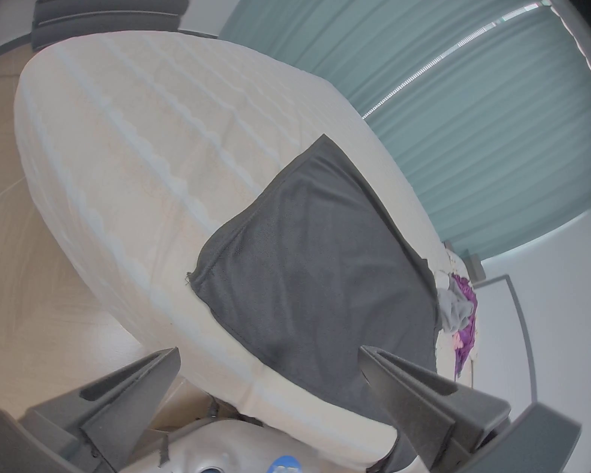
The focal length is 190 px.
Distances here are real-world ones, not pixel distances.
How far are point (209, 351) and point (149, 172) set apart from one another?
6.38 inches

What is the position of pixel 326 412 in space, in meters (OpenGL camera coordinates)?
(0.040, -0.192, -0.165)

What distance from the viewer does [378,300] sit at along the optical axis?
0.955ft

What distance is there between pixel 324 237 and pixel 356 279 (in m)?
0.077

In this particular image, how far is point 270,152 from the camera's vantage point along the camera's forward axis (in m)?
0.265

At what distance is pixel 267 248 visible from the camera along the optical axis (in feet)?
0.599

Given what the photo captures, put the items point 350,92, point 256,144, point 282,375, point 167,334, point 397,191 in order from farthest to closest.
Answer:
point 350,92 → point 397,191 → point 256,144 → point 282,375 → point 167,334

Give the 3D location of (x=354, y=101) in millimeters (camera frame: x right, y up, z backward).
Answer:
(489, 1079, -1384)

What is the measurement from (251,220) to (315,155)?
0.219 meters

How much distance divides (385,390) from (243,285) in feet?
0.404

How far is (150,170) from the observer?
0.139 metres

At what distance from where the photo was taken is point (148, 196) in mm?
132

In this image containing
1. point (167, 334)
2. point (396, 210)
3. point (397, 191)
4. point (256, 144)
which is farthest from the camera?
point (397, 191)

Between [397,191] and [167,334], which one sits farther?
[397,191]

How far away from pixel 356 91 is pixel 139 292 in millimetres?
1810

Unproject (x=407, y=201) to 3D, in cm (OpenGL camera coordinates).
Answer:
(52.3, 17.0, -85.1)

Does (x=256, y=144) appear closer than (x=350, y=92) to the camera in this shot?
Yes

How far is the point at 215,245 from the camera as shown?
0.148 metres

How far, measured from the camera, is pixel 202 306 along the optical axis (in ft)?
0.435

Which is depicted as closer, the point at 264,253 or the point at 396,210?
the point at 264,253

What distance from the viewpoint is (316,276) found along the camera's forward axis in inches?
8.47

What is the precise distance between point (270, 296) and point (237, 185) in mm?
120

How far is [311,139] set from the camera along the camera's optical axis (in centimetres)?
38.1
